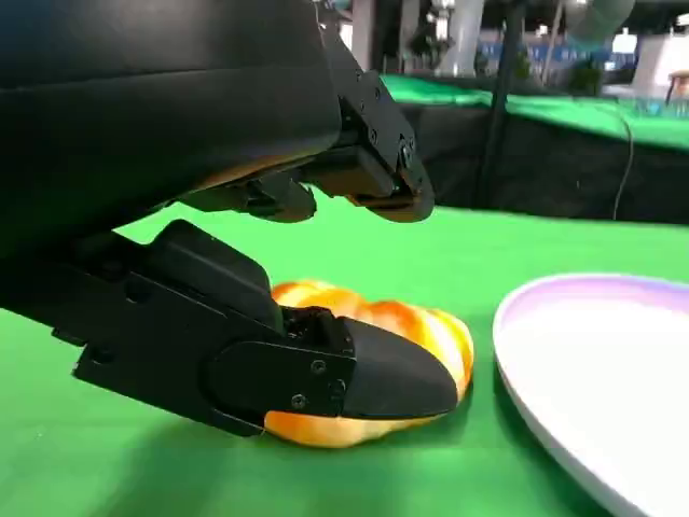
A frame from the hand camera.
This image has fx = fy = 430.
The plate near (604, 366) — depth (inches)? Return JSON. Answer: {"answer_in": 8.3}
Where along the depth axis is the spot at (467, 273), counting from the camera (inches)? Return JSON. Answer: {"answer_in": 12.5}
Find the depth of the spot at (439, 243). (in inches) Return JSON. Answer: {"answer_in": 14.6}
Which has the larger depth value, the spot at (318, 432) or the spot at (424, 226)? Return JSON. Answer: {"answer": "spot at (424, 226)"}
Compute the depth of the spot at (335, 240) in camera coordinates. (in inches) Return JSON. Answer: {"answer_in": 14.6}
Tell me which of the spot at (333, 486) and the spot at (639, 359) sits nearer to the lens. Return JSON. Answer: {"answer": "spot at (333, 486)"}
